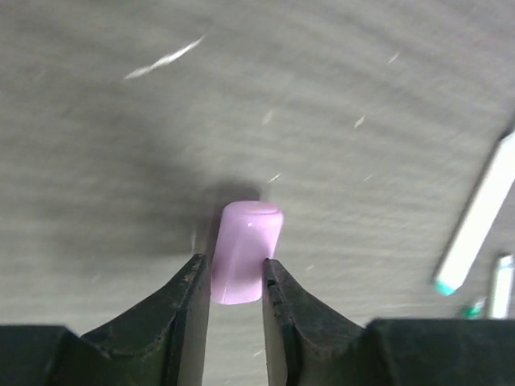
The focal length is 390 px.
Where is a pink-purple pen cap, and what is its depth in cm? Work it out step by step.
Position in the image: (252, 218)
Endpoints: (235, 303), (255, 201)
Apparent size = sqrt((255 - 235)**2 + (303 - 201)**2) = 104 px
Actual size ~ 4.0 cm
Depth = focal length * actual size / apparent size = 390 * 4.0 / 104 = 15.0 cm
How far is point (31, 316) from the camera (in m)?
0.140
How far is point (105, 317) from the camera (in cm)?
15.4
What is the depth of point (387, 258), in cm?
20.8
